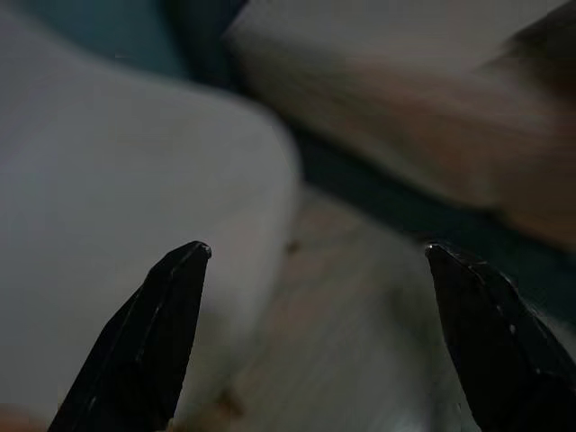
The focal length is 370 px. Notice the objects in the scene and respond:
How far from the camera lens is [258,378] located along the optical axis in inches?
31.35

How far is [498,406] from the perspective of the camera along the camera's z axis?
0.246ft

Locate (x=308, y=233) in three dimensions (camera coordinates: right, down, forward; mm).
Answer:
(41, 51, 894)

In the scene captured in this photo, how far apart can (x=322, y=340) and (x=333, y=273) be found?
15.0 cm

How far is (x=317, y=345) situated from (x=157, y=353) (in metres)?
0.774

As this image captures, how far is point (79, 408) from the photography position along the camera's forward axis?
6.0 cm

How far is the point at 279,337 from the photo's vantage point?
32.10 inches

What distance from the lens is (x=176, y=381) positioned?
8.5 cm

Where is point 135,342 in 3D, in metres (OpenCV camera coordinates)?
(-0.030, 0.025, 0.070)

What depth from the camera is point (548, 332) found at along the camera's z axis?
0.072 m

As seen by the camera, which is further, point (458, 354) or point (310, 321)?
point (310, 321)

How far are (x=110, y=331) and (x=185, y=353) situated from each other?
2.5 cm

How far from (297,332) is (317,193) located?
0.324m

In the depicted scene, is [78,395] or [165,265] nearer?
[78,395]

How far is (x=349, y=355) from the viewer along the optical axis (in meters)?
0.782

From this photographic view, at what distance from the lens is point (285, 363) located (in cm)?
79.8

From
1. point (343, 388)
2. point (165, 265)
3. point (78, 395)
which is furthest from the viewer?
point (343, 388)
